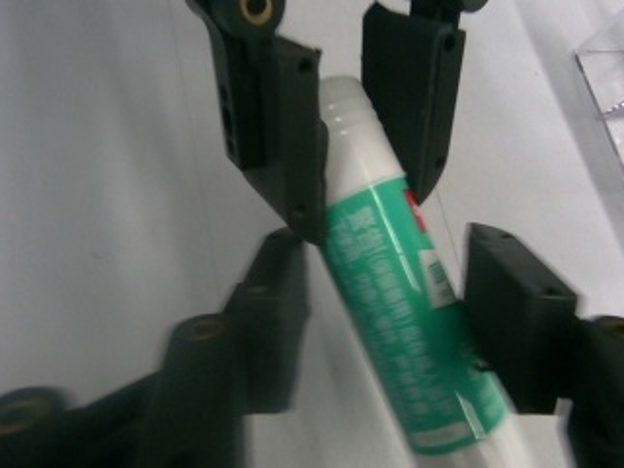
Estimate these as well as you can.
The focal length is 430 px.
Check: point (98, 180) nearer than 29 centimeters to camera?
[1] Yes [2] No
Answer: [1] Yes
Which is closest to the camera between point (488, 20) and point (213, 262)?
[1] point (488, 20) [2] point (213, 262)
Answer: [2] point (213, 262)
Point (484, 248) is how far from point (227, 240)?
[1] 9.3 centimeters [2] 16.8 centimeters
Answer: [1] 9.3 centimeters
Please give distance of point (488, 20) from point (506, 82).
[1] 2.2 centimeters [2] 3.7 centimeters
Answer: [2] 3.7 centimeters
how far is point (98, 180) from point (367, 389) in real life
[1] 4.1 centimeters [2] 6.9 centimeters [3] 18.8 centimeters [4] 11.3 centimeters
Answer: [4] 11.3 centimeters
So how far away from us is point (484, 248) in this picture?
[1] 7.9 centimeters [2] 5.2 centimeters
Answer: [1] 7.9 centimeters
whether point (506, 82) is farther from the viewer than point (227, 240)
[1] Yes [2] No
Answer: [1] Yes
